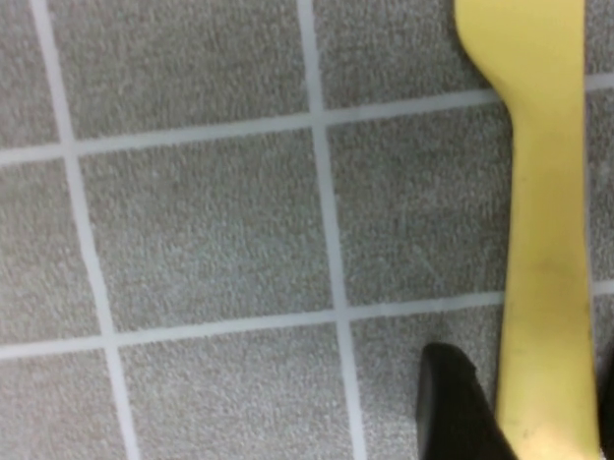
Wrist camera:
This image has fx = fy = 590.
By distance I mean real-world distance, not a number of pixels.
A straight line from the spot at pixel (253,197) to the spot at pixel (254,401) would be 4.2 centimeters long.
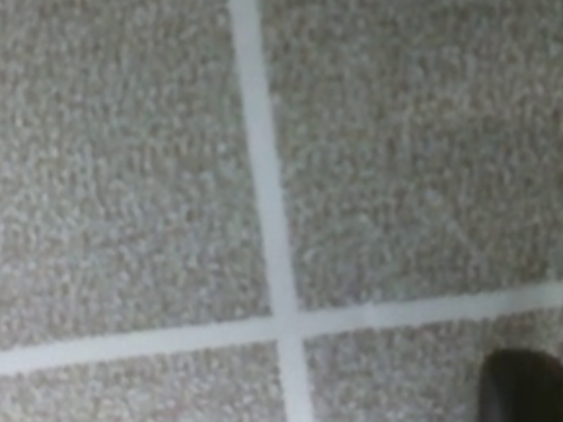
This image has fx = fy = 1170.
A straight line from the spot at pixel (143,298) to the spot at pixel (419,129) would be 3.2 centimeters long.
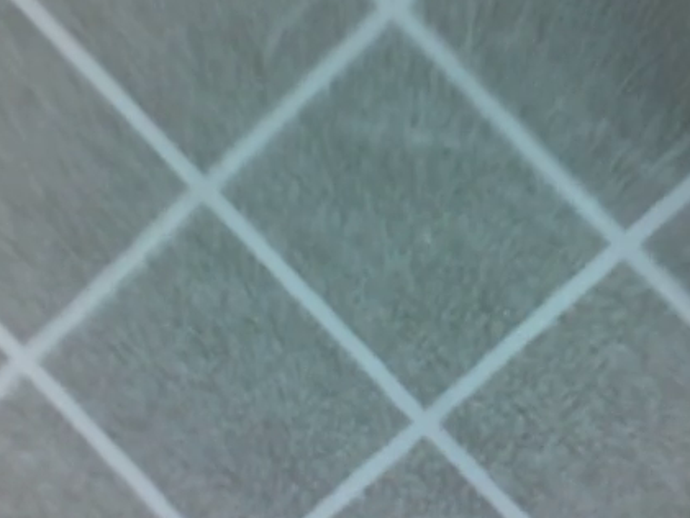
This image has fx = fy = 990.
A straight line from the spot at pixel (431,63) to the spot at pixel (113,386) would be 6.9 centimeters long.
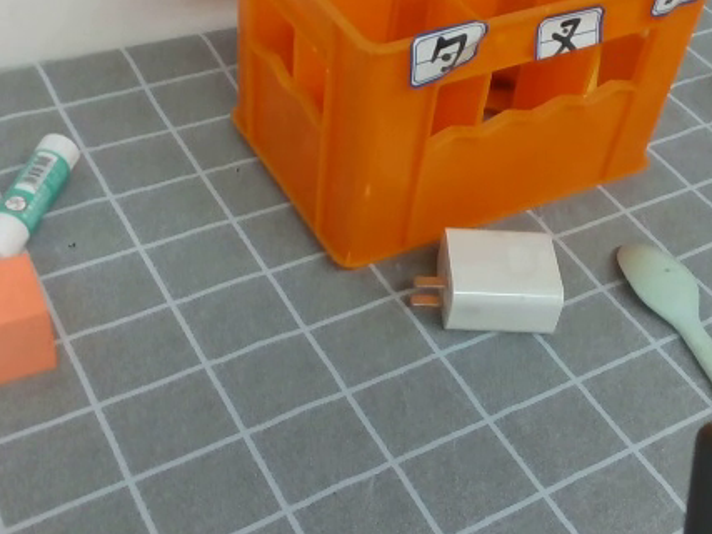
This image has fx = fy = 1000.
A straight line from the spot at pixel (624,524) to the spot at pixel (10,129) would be 37.2 centimeters long.
